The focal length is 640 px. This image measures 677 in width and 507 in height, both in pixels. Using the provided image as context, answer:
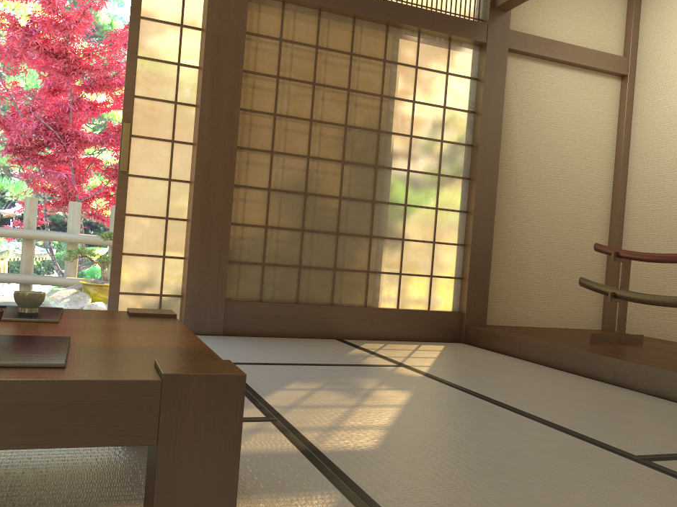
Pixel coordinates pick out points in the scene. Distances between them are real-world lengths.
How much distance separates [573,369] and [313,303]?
1.71 m

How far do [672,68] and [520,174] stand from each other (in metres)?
1.40

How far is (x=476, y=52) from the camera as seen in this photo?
15.8ft

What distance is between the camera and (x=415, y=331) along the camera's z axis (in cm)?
463

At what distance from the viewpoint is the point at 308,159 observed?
14.3ft

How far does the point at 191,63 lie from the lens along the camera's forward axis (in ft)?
13.7

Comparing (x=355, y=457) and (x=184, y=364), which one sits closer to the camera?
(x=184, y=364)

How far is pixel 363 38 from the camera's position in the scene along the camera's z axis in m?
4.49

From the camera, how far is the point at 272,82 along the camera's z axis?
4.25 meters

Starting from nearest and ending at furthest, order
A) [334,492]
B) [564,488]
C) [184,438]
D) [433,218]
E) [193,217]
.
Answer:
[184,438]
[334,492]
[564,488]
[193,217]
[433,218]

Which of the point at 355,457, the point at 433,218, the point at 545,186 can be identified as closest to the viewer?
the point at 355,457

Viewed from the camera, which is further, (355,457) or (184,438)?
(355,457)

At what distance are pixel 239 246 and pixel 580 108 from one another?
9.79 feet

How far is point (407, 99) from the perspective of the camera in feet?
15.1

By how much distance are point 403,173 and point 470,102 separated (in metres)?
0.78

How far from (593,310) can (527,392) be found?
2616 mm

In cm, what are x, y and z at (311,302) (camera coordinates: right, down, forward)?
(-19, 34, 438)

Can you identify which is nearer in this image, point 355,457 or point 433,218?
point 355,457

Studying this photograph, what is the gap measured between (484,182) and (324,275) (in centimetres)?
140

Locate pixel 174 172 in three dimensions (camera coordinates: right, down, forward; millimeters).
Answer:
(-1061, -526, 4143)

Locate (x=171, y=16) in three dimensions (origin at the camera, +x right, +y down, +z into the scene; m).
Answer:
(-1.07, -1.53, 4.12)

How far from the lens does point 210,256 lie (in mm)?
4032

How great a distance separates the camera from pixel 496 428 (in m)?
2.22
